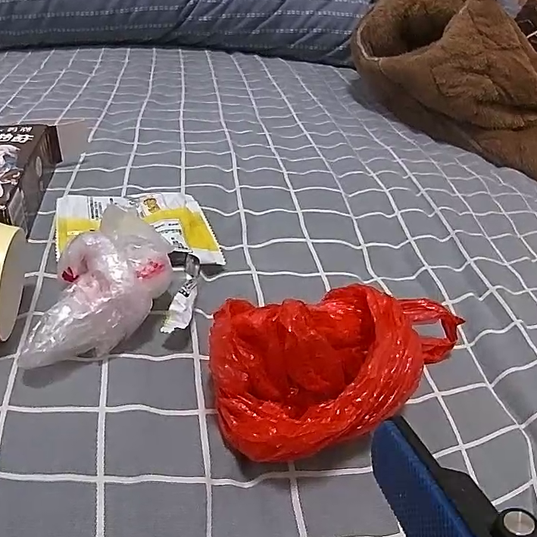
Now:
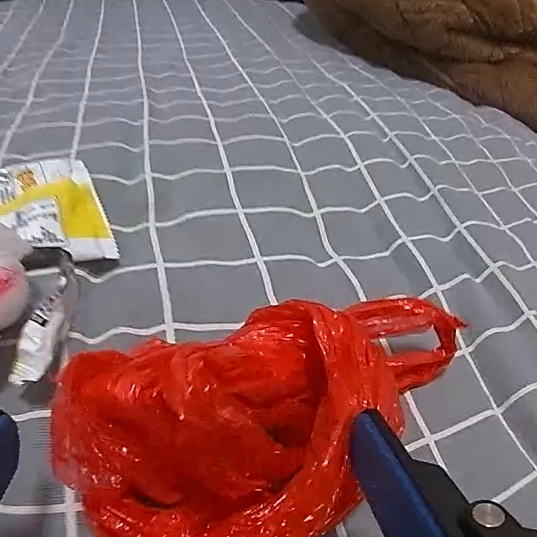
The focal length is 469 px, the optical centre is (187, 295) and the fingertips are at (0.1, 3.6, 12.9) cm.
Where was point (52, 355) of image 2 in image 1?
[191, 316]
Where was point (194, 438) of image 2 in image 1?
[295, 345]
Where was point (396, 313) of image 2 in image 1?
[416, 308]
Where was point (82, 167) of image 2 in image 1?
[192, 200]
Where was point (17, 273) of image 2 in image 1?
[166, 263]
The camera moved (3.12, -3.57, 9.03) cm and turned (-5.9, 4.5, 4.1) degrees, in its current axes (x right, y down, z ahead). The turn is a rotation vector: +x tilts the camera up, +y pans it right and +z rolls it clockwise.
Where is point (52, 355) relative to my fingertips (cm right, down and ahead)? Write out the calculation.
Same point in image 1: (191, 316)
Lens distortion: small
Corrected for the turn = (191, 316) rotated by (5.9, -4.5, -4.1) degrees = (154, 269)
Parallax in x = 154 - 52 = 102 px
Pixels from centre = 154 - 187 = -33 px
Depth = (focal length * move right - pixels from centre * move ahead) / parallax = (469 * 3.12 - (-33) * 9.03) / 102 = (1463.28 - (-297.99)) / 102 = 1761.27 / 102 = 17.3 cm
Right of the camera = (x - centre x) * depth / focal length = (52 - 187) * 17.3 / 469 = -5.0 cm
Down from the camera = (y - centre y) * depth / focal length = (355 - 295) * 17.3 / 469 = 2.2 cm
Offset = (right, down, depth) - fingertips = (-5.0, 2.2, 17.3) - (0.1, 3.6, 12.9) = (-5.1, -1.4, 4.4) cm
If I closed now, would that point be between the fingertips? no
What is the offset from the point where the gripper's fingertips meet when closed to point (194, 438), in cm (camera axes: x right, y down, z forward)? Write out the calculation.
Same point in image 1: (295, 345)
Lens distortion: small
Corrected for the turn = (295, 345) rotated by (5.9, -4.5, -4.1) degrees = (258, 290)
Parallax in y = 290 - 438 = -148 px
Pixels from centre = 290 - 295 = -5 px
Depth = (focal length * move down - pixels from centre * move ahead) / parallax = (469 * (-3.57) - (-5) * 9.03) / (-148) = (-1674.33 - (-45.15)) / (-148) = -1629.18 / (-148) = 11.0 cm
Right of the camera = (x - centre x) * depth / focal length = (194 - 187) * 11.0 / 469 = 0.2 cm
Down from the camera = (y - centre y) * depth / focal length = (438 - 295) * 11.0 / 469 = 3.4 cm
Offset = (right, down, depth) - fingertips = (0.2, 3.4, 11.0) - (0.1, 3.6, 12.9) = (0.1, -0.2, -1.9) cm
If I closed now, would that point be between the fingertips? yes
